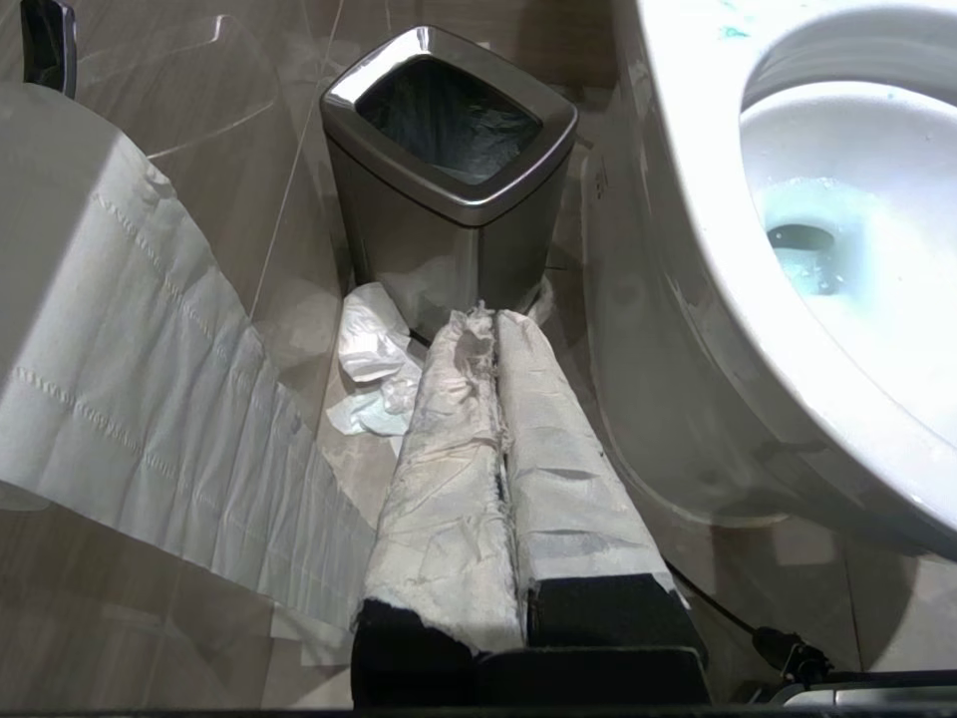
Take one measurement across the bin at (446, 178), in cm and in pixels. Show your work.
Physical size ≈ 24.8 cm
Opposite edges: (340, 201), (569, 152)
Size in the image = √((569 - 340)² + (201 - 152)²) = 234 px
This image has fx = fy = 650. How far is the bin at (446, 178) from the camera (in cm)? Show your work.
Distance from the camera = focal length × physical size / size in the image = 650 × 24.8 / 234 = 68.9 cm
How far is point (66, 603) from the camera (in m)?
0.328
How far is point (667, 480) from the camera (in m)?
0.671
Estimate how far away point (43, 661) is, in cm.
31.2
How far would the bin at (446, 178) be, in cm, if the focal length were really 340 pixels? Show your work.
Distance from the camera = focal length × physical size / size in the image = 340 × 24.8 / 234 = 36.0 cm
